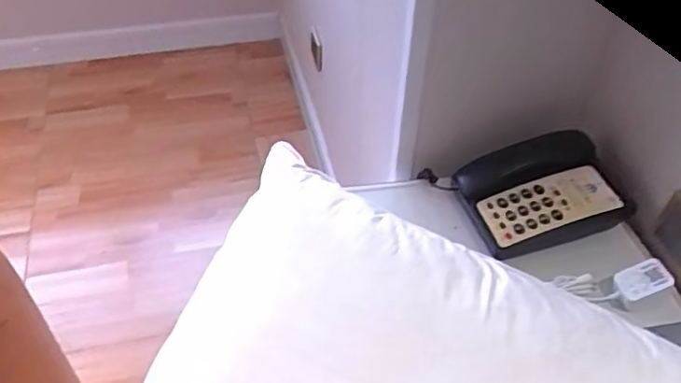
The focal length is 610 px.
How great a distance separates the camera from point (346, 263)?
62.4 centimetres

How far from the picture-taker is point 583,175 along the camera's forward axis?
2.775 ft

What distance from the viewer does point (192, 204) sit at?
5.332ft

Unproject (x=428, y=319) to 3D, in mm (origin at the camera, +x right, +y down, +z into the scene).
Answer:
(82, 119, 561)

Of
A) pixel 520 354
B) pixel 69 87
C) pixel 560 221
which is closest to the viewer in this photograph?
pixel 520 354

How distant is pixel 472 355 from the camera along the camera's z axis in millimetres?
530

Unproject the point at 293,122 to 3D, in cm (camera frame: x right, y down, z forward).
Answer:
(-14.4, -21.0, 185.2)

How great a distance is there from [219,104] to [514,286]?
5.247 feet

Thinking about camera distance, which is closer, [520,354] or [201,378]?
[520,354]

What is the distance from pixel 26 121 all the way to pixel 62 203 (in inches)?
15.63

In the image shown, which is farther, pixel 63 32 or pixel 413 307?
pixel 63 32

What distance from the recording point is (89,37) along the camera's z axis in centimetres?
205.7

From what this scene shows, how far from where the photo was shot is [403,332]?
557 millimetres

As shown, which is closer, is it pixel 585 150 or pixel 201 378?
pixel 201 378

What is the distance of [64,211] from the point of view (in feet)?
5.516

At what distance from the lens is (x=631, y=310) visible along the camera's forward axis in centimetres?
74.0

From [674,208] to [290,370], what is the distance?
522 millimetres

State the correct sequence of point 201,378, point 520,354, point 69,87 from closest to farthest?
1. point 520,354
2. point 201,378
3. point 69,87

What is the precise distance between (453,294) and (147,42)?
5.847 feet

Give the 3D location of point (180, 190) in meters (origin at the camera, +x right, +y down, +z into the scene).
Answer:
(-0.462, -0.004, 1.748)

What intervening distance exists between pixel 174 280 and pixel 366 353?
1.033 metres

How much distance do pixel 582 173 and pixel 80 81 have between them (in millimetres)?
1906

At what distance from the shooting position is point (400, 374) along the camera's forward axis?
53.1 cm
